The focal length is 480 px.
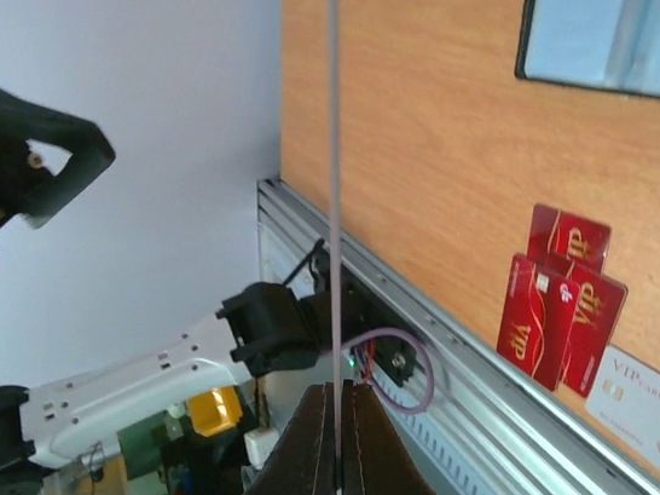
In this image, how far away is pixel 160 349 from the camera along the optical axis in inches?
17.78

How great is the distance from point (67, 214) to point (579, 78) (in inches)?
24.87

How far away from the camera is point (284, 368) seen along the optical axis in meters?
0.477

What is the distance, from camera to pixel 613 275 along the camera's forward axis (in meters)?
0.273

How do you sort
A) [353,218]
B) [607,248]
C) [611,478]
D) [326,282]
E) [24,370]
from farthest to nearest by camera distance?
[24,370] → [326,282] → [353,218] → [611,478] → [607,248]

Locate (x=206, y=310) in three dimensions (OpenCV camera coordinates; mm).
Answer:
(-214, 109, 828)

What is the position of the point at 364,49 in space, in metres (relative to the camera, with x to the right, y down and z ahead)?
(0.033, -0.187, 0.443)

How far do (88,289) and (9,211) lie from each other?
1.795 feet

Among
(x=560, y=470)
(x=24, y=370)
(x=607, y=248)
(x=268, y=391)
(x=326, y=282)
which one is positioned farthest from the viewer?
(x=268, y=391)

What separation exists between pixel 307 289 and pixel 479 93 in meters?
0.386

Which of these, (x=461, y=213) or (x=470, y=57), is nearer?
(x=470, y=57)

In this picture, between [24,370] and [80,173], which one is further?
[24,370]

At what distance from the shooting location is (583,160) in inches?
10.81

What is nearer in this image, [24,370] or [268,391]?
[24,370]

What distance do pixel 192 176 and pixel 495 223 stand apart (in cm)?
49.4

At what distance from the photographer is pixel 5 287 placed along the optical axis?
2.136 feet

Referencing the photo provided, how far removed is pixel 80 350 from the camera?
0.747 meters

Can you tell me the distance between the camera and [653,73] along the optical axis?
0.223 metres

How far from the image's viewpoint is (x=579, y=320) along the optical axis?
29.7 cm

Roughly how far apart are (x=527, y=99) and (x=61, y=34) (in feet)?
1.737

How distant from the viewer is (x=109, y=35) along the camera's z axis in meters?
0.573

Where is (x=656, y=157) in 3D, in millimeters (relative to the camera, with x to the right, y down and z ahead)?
(168, -46, 238)

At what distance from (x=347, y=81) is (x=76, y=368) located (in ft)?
2.032
